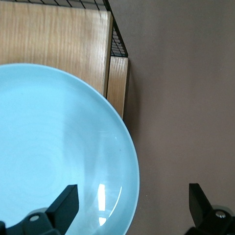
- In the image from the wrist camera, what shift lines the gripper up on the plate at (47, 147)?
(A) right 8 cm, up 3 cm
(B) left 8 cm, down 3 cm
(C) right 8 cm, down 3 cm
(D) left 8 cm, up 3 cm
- D
